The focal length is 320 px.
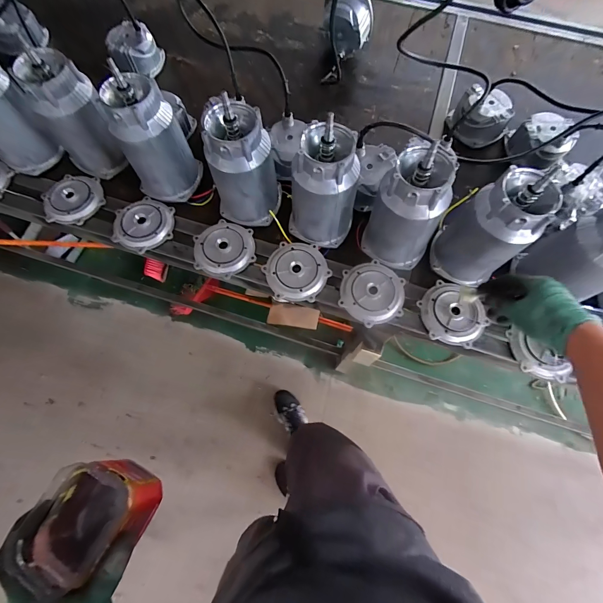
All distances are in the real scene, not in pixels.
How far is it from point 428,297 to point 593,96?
0.789 metres

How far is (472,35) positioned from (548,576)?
178.7 centimetres

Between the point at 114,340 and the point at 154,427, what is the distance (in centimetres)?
46.4

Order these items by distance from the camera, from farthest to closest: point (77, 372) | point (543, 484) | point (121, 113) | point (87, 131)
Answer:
point (77, 372)
point (543, 484)
point (87, 131)
point (121, 113)

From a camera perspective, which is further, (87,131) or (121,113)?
(87,131)

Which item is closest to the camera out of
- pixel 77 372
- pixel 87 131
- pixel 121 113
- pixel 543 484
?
pixel 121 113

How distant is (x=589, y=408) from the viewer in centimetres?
34.9

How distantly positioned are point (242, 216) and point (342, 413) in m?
0.979

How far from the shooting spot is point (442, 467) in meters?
1.318

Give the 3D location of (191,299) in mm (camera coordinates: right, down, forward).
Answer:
(-494, -10, 1421)

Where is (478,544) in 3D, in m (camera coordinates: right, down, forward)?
(0.680, 0.933, 1.213)

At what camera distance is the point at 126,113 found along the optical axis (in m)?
0.542

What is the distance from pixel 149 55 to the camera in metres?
0.829

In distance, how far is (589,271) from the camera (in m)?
0.575

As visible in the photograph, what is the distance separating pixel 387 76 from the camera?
86.4 cm

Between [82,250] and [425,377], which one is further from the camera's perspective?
[82,250]

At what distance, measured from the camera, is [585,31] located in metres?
0.966

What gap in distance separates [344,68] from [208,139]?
0.586m

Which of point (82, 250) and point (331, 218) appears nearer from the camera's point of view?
point (331, 218)

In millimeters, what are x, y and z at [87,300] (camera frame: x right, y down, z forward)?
(-1008, -5, 1485)

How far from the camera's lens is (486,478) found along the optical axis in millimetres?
1271

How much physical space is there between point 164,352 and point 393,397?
1.048 metres

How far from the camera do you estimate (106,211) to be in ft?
2.402
